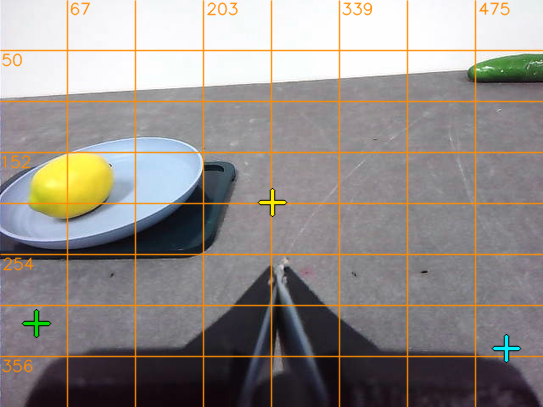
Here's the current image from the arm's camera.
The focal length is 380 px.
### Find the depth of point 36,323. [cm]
Maybe 27.9 cm.

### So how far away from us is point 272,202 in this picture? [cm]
Its depth is about 39.4 cm.

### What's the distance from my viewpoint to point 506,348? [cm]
Maybe 23.7 cm.

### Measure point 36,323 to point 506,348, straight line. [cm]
I get 31.9 cm.

